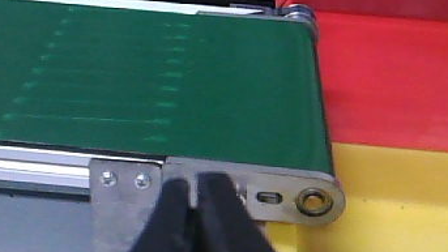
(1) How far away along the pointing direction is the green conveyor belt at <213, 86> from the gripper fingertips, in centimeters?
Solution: 21.8
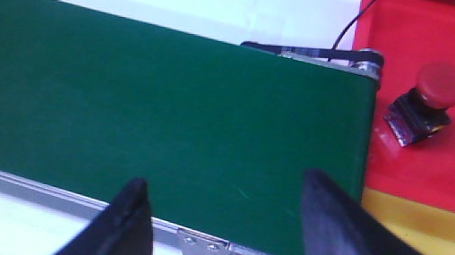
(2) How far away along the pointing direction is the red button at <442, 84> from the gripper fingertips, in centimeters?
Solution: 21.7
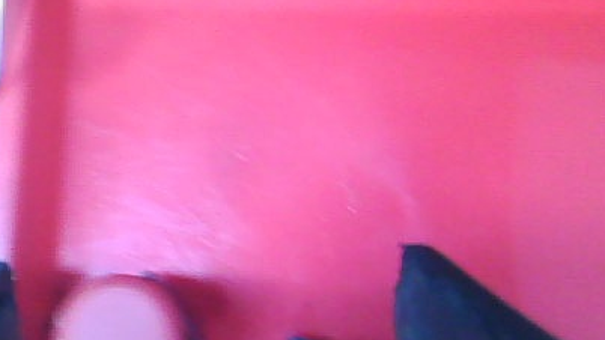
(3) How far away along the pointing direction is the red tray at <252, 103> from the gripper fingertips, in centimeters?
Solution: 19.2
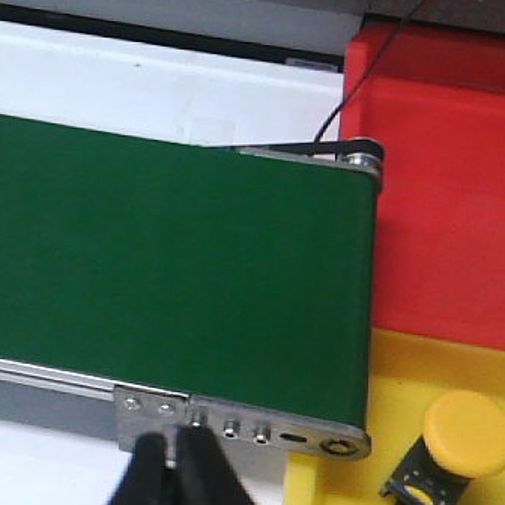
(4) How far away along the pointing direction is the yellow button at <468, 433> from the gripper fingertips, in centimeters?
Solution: 17.1
